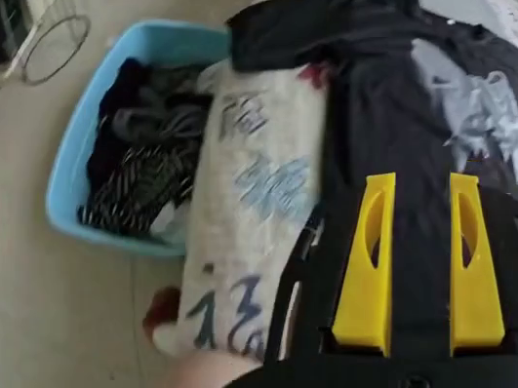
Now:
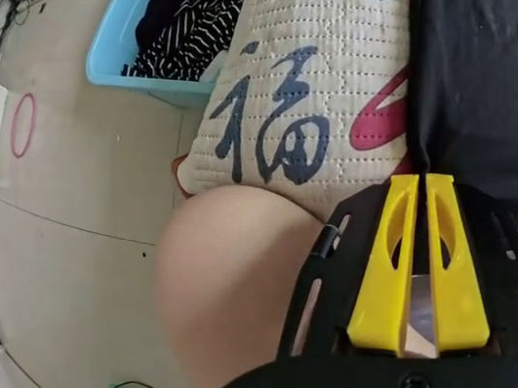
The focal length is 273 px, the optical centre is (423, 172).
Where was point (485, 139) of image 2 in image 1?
hidden
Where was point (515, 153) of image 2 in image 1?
[414, 324]
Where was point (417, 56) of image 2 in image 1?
hidden
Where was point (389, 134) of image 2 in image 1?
hidden
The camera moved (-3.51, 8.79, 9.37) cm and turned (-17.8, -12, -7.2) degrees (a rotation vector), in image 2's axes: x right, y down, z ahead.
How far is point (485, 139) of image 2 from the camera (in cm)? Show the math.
In image 1: hidden, so can't triangulate
Depth ≈ 19.1 cm
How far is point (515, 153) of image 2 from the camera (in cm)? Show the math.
In image 1: (414, 324)
Lens distortion: too large to triangulate
Depth ≈ 20.0 cm
